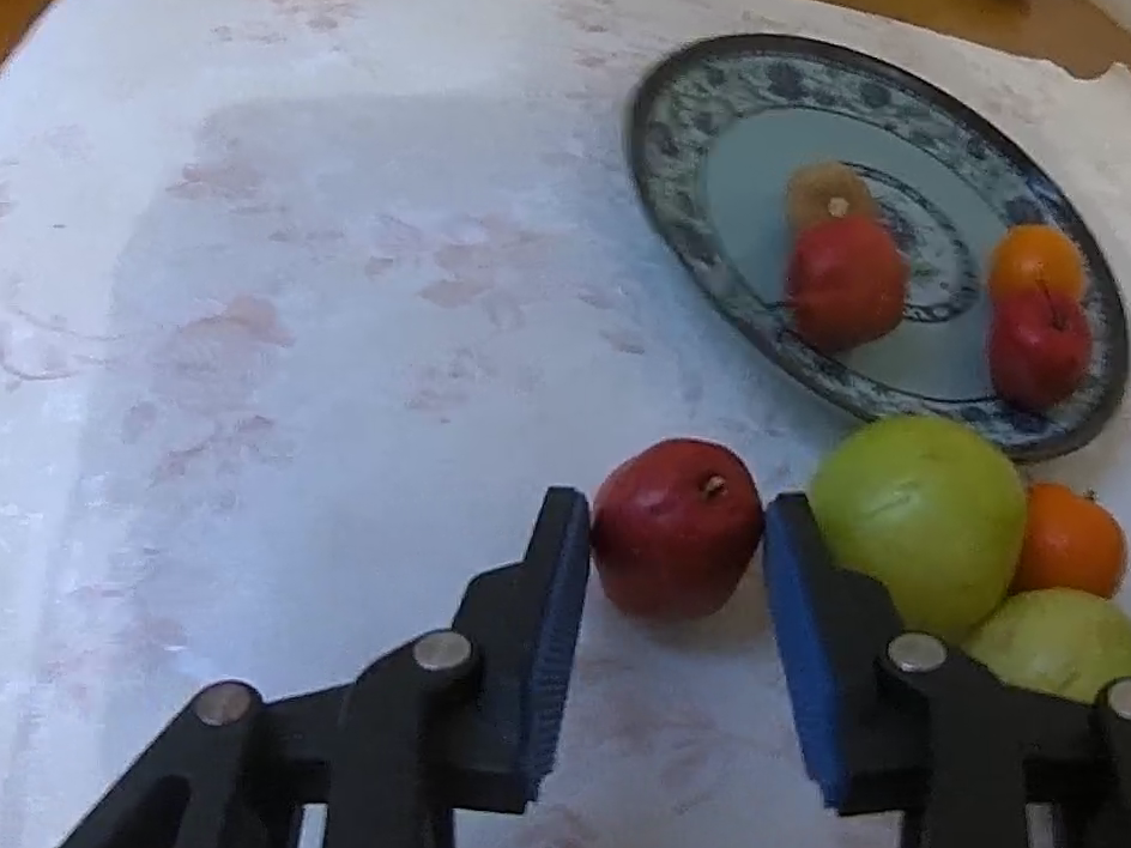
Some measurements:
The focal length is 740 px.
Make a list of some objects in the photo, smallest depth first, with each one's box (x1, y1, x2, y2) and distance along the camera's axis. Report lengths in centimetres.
- green fruit: [809, 416, 1027, 641]; 12.1 cm
- orange fruit: [1011, 483, 1127, 598]; 14.0 cm
- brown fruit: [785, 162, 878, 236]; 19.2 cm
- orange fruit: [987, 224, 1085, 301]; 20.1 cm
- patterned plate: [627, 35, 1129, 460]; 22.8 cm

